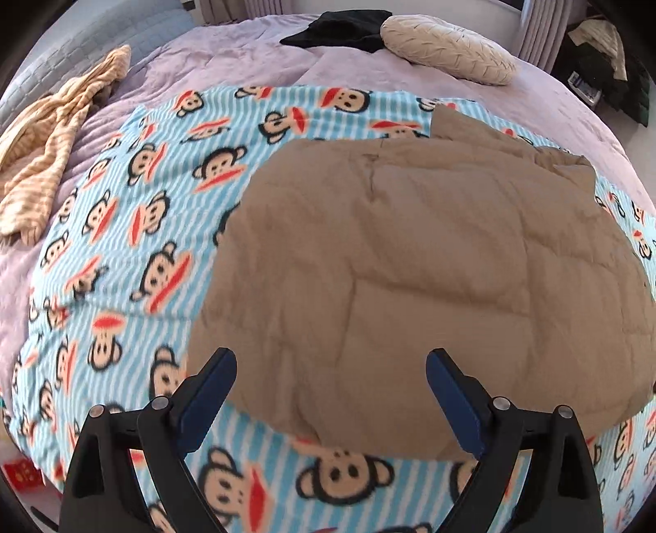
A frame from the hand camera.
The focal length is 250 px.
Question: The surface at (185, 315) — depth? [millimeters]
Answer: About 205 mm.

Question: Depth reading at the surface at (252, 152)? [millimeters]
Answer: Its depth is about 281 mm.

Question: How far back from the lens is the surface at (119, 342)? [millimeters]
Answer: About 196 mm.

